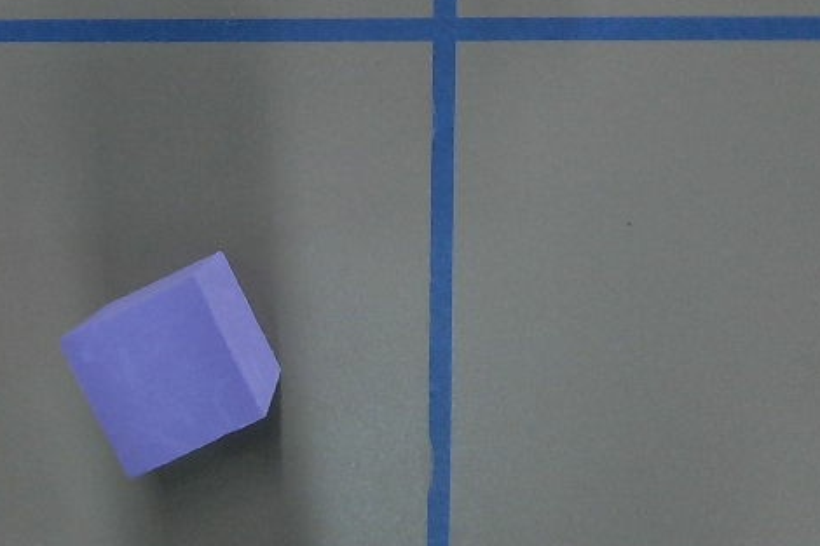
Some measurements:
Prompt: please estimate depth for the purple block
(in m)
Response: 0.306 meters

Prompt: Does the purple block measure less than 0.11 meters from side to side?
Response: yes

